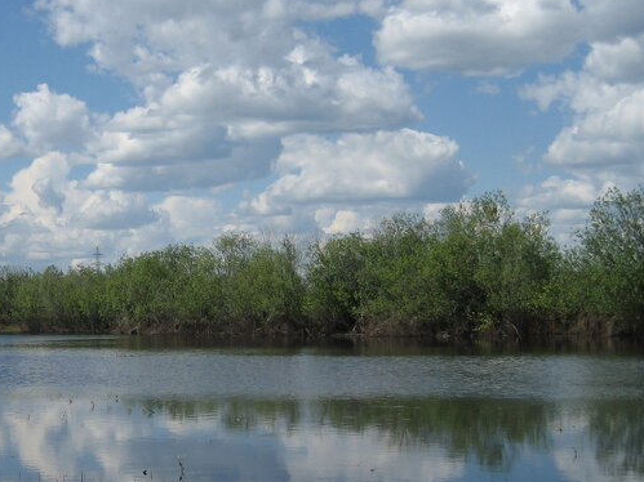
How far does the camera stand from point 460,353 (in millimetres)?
62043

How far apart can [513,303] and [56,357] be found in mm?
36685

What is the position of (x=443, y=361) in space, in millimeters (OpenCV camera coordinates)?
(6402, 6531, 54522)

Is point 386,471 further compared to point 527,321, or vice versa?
point 527,321

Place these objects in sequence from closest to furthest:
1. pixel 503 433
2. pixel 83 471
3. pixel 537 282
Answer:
pixel 83 471 → pixel 503 433 → pixel 537 282

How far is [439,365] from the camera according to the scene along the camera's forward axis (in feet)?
169

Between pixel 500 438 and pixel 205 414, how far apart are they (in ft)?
30.9

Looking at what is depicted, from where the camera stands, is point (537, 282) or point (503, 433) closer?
point (503, 433)

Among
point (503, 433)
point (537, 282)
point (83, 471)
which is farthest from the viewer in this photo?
point (537, 282)

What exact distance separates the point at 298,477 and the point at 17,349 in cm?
5868

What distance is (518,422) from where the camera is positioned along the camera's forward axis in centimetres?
2831

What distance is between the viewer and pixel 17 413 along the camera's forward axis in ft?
101

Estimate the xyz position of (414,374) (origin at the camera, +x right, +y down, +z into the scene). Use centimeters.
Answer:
(411, 604, 4546)

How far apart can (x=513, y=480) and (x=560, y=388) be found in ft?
62.7

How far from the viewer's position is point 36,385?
134ft

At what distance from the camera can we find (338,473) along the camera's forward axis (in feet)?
66.4

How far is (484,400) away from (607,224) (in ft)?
169

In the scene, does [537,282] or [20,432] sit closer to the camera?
[20,432]

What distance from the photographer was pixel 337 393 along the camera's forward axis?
120 feet

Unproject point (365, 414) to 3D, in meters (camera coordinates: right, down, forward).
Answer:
(1.29, 5.20, 29.91)

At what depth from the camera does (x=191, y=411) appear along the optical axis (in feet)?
101

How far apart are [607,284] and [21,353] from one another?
43.7 meters

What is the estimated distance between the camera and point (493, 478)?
20.0m
